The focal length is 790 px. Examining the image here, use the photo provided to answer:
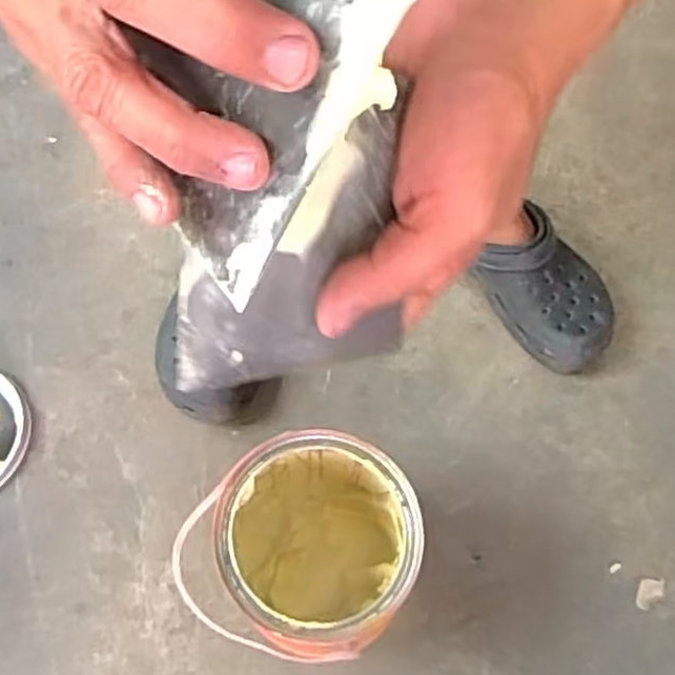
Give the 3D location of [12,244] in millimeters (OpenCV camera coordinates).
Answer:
(-380, -108, 897)

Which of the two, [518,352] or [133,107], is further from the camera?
[518,352]

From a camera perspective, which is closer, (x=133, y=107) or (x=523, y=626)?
(x=133, y=107)

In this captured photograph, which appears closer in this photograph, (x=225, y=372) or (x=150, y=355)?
(x=225, y=372)

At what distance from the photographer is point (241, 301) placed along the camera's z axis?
0.840 feet

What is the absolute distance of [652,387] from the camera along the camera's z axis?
0.82 m

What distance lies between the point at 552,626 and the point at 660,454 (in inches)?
7.87

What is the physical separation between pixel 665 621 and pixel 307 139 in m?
0.68

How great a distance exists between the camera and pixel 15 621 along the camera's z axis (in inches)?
28.56

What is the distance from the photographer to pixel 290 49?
20.0 cm

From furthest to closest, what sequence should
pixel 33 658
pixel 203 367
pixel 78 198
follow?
pixel 78 198 > pixel 33 658 > pixel 203 367

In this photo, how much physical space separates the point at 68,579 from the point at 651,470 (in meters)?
0.57

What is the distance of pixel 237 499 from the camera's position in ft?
2.03

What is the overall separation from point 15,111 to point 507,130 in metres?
0.88

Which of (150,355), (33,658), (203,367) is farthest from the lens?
(150,355)

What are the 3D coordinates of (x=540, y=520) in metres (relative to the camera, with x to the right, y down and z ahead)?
(0.192, 0.173, 0.767)

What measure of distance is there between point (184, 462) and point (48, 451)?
0.14 m

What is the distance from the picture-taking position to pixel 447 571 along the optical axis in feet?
2.46

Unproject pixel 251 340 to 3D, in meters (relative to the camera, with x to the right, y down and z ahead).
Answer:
(-0.032, 0.001, 0.292)

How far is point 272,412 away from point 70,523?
0.22 meters

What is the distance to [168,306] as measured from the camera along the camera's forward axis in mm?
835

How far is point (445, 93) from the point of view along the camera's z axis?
25.3 cm

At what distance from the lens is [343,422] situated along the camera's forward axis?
31.46 inches
